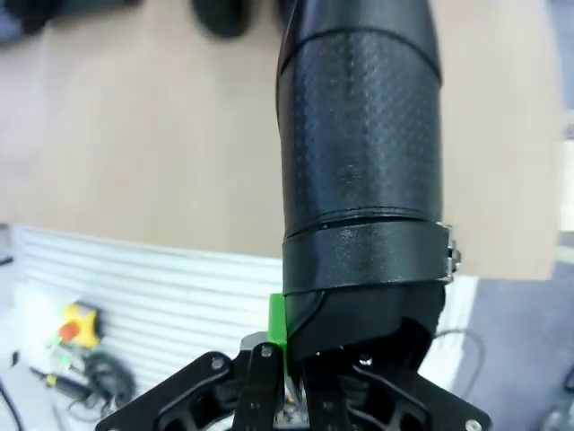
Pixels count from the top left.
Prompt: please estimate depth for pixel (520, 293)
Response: 48.6 inches.

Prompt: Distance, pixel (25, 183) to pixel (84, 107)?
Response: 7.6 inches.

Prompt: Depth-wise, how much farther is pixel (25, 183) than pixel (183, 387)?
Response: 14.2 inches.

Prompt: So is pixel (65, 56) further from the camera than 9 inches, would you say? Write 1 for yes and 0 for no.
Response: 1

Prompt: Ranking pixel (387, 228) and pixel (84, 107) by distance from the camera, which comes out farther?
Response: Pixel (84, 107).

